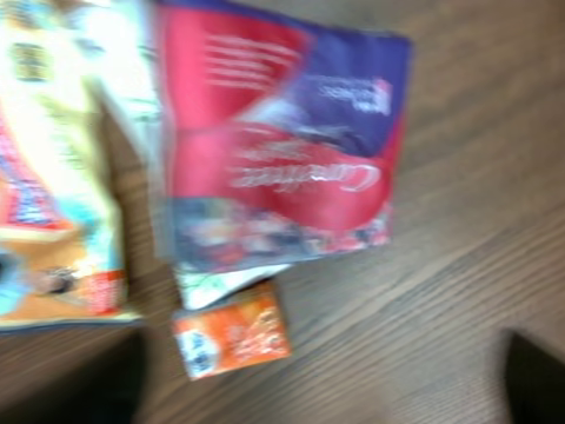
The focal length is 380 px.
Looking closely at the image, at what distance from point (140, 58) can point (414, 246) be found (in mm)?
214

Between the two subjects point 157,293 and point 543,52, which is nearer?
point 543,52

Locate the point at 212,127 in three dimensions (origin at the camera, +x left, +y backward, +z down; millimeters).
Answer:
(28, -162, -35)

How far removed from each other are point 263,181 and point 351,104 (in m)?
0.06

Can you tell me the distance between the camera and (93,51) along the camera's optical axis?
201 millimetres

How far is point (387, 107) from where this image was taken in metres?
0.20

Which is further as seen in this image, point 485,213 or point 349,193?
point 485,213

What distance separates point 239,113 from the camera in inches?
6.44

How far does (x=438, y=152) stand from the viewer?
256mm

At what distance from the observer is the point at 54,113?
0.713ft

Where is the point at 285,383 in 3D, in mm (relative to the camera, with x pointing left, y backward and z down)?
(-3, -319, 143)

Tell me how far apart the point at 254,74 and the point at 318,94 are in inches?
1.27

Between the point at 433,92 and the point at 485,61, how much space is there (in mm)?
38

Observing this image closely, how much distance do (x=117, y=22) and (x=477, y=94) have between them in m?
0.22

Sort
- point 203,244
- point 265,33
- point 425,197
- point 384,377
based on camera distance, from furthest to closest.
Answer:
1. point 384,377
2. point 425,197
3. point 203,244
4. point 265,33

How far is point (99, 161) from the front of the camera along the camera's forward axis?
0.24 metres

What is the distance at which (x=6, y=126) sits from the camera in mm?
212

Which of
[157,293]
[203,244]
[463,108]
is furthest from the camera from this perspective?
[157,293]

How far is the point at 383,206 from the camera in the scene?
0.694 feet

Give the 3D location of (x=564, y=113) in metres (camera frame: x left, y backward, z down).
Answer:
(-0.195, -0.245, -0.068)

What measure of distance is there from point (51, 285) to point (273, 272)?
0.442ft

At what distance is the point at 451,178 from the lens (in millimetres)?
262
